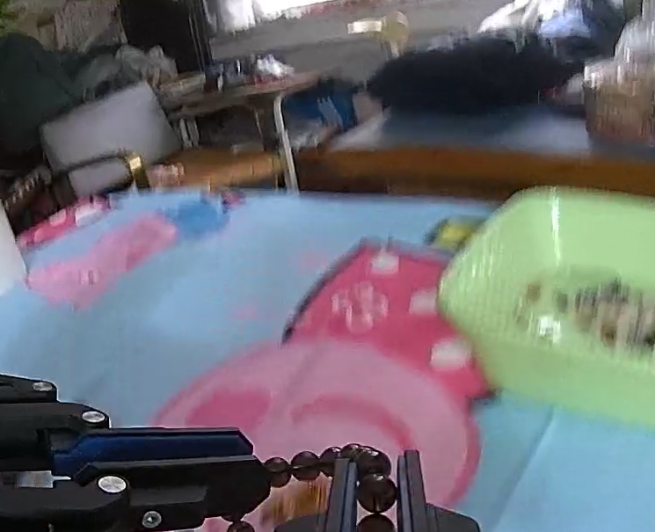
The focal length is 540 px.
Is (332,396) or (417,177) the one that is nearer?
(332,396)

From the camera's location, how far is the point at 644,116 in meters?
0.426

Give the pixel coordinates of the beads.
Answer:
[309,464]

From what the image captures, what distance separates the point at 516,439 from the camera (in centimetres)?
22.2

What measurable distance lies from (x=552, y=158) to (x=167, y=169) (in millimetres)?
1455

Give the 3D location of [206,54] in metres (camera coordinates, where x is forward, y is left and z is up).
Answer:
(2.175, 0.531, 0.924)

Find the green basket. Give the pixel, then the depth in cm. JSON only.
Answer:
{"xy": [617, 315], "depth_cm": 26.8}

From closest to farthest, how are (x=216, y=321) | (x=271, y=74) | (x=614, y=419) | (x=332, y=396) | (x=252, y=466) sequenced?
1. (x=252, y=466)
2. (x=614, y=419)
3. (x=332, y=396)
4. (x=216, y=321)
5. (x=271, y=74)

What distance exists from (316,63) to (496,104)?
5.349 ft

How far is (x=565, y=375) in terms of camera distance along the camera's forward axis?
0.691ft

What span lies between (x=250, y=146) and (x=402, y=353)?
67.95 inches

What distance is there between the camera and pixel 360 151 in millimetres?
557

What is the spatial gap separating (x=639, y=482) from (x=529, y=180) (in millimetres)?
333

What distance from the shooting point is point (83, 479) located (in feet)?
0.377

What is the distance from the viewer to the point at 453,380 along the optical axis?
0.266 m

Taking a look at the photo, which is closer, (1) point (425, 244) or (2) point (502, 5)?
(1) point (425, 244)

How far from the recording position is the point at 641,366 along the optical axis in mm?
178

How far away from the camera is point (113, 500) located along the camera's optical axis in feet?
0.340

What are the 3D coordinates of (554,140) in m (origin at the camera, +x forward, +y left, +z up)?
(0.476, -0.213, 0.126)
